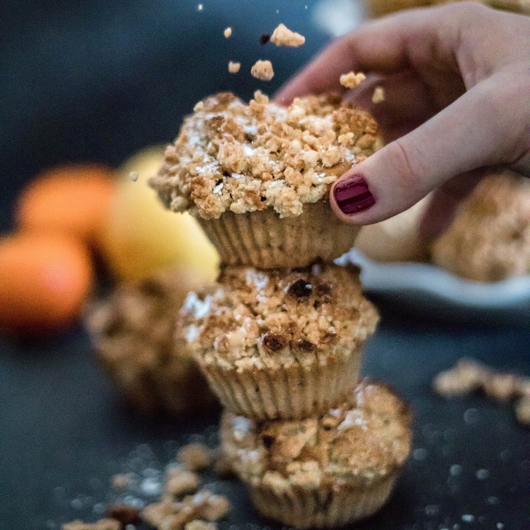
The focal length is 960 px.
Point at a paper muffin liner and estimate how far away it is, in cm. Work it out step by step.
Location: (285, 387)
Endpoints: (214, 392), (358, 380)
Apparent span = √((358 - 214)² + (392 - 380)²) = 144 px
Physical span ≈ 4.7 cm
Distance from the camera = focal length × physical span / apparent span = 960 × 4.7 / 144 = 31.3 cm
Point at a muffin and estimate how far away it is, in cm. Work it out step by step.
Location: (267, 175)
Endpoints: (156, 189), (381, 145)
Apparent span = √((381 - 156)² + (189 - 145)²) = 229 px
Physical span ≈ 7.2 cm
Distance from the camera = focal length × physical span / apparent span = 960 × 7.2 / 229 = 30.2 cm
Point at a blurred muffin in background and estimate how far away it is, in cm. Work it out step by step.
Location: (150, 345)
Endpoints: (131, 283), (169, 413)
Apparent span = √((169 - 131)² + (413 - 283)²) = 135 px
Physical span ≈ 5.8 cm
Distance from the camera = focal length × physical span / apparent span = 960 × 5.8 / 135 = 41.2 cm
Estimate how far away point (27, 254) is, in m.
0.513
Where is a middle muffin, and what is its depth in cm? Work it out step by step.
Location: (281, 337)
Endpoints: (179, 337), (374, 327)
Apparent span = √((374 - 179)² + (337 - 327)²) = 195 px
Physical span ≈ 6.3 cm
Distance from the camera = focal length × physical span / apparent span = 960 × 6.3 / 195 = 31.0 cm
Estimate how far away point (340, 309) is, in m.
0.311
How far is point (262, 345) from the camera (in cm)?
30.4
